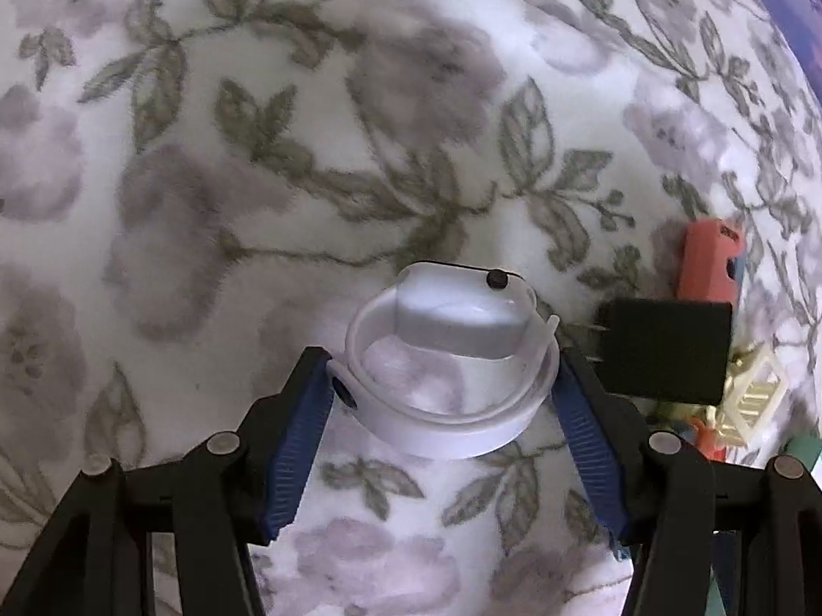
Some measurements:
Is the floral cloth at x=230, y=32 down or up from the white smartwatch, going by the image? Answer in JSON.
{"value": "up"}

Keeping the floral cloth at x=230, y=32 where it is, which way must the white smartwatch be moved to reach it, right or left? Answer in JSON.
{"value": "left"}

Looking at this image, is the white smartwatch narrow enough for a gripper whose fingers open to 2.8 cm? Answer in JSON.
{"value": false}

